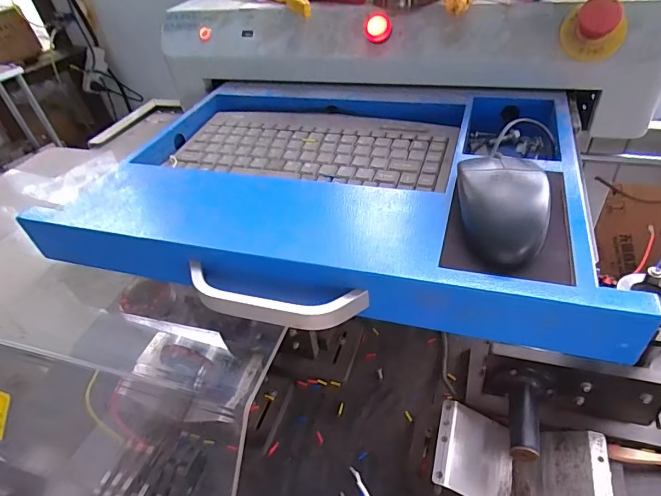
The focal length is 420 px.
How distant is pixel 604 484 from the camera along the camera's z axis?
1.376 ft

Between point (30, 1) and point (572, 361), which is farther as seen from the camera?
point (30, 1)

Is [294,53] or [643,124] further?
[294,53]

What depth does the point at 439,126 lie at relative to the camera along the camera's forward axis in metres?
0.44

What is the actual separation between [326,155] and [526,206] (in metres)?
0.22

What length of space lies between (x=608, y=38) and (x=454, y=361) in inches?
17.58

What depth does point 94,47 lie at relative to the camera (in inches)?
63.14

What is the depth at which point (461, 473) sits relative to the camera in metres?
0.46

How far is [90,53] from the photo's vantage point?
5.211ft

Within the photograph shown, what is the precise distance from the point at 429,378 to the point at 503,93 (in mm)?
397

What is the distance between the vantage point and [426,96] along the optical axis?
463 mm

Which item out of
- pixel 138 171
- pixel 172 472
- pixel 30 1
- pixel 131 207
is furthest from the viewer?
pixel 30 1

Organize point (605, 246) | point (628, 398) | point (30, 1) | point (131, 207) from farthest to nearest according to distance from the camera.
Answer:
point (30, 1)
point (605, 246)
point (628, 398)
point (131, 207)

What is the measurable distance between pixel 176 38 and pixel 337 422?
1.831 feet

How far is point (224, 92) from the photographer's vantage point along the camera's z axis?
21.10 inches

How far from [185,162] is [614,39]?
44.8 centimetres

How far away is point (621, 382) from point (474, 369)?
18.8 cm

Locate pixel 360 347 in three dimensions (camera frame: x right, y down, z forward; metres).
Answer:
(0.049, 0.156, 0.654)

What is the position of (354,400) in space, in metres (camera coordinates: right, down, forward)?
(0.036, 0.218, 0.598)

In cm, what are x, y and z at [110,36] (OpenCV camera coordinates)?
(-82.6, -79.6, 163.0)

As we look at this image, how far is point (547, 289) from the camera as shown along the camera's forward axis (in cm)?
24.2

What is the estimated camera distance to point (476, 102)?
44.9 centimetres

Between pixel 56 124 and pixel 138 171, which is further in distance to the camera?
pixel 56 124
